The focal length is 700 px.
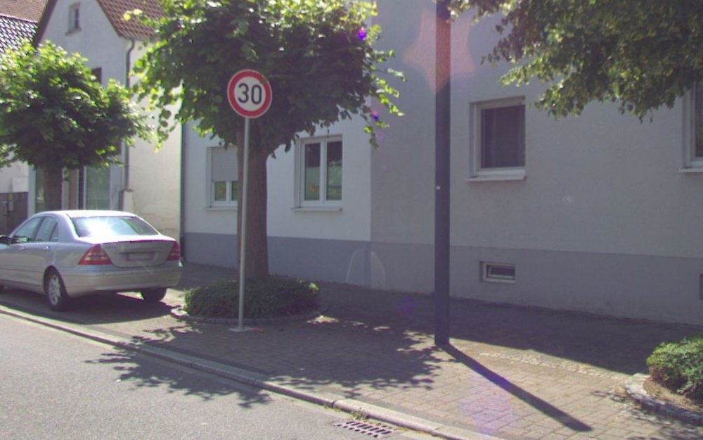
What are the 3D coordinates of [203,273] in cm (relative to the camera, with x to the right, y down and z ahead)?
(-316, 110, 1526)

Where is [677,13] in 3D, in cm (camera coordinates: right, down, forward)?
(208, -128, 434)

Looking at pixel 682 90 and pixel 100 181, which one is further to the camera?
pixel 100 181

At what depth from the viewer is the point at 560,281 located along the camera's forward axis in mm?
10255

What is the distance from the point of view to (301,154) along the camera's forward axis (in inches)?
580

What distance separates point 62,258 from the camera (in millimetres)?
10132

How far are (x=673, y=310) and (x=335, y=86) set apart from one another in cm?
527

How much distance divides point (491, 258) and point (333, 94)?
3908 mm

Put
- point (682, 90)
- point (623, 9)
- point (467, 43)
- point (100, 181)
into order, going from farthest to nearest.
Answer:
point (100, 181)
point (467, 43)
point (682, 90)
point (623, 9)

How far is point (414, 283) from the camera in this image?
12.2m

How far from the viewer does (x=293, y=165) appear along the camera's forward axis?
14.7 metres

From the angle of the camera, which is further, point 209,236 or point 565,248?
point 209,236

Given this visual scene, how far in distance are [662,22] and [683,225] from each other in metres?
5.31

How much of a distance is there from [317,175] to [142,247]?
16.5 feet

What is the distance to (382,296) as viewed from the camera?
11.8m

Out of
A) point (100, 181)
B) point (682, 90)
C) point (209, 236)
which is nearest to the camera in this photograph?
point (682, 90)

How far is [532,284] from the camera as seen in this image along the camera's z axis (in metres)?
10.6

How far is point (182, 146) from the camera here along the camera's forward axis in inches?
832

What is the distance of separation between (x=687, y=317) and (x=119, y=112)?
1183 cm

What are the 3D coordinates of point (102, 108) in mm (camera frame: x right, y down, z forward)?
(-5301, -2329, 15144)

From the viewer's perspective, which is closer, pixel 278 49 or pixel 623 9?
pixel 623 9

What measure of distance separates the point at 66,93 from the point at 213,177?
393cm

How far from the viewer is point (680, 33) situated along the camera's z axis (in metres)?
4.49
